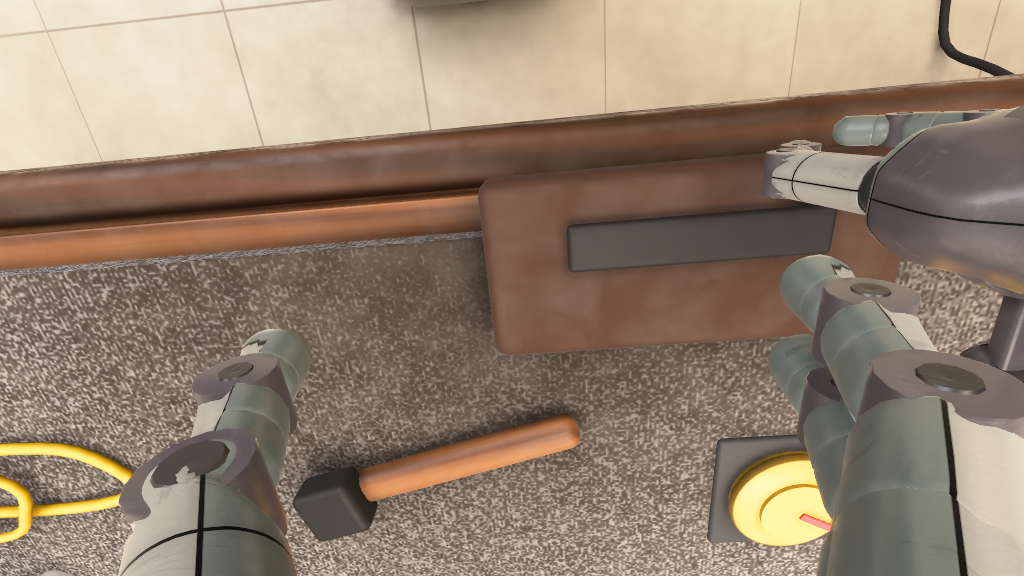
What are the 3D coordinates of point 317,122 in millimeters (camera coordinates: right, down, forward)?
(-448, -381, 1037)

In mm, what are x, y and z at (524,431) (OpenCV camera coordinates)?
(12, 133, 417)

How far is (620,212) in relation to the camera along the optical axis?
0.309m

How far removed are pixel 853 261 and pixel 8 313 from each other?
69.6 cm

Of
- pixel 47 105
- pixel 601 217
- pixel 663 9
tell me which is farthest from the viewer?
pixel 47 105

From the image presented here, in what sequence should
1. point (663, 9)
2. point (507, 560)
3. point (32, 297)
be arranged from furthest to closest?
point (663, 9), point (507, 560), point (32, 297)

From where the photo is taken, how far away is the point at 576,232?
1.006 ft

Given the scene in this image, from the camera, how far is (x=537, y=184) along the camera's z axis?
0.306m

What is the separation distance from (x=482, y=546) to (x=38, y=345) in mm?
474

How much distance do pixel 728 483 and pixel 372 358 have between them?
0.370m

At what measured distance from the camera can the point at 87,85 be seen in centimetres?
101.8

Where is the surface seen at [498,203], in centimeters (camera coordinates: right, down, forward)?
(-0.9, -5.8, 30.8)

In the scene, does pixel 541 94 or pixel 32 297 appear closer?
pixel 32 297

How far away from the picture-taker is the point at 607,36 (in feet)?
3.141

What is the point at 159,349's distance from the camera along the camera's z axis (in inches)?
16.24

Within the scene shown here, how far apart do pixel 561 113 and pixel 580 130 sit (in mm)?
699

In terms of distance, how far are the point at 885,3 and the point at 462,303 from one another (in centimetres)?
113.8

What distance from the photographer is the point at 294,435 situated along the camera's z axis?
0.448m

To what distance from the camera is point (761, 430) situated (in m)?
0.432

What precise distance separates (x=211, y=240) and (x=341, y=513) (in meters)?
0.276

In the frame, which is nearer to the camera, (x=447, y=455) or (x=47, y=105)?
(x=447, y=455)

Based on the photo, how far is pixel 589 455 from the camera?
449 mm

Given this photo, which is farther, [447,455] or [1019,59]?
[1019,59]
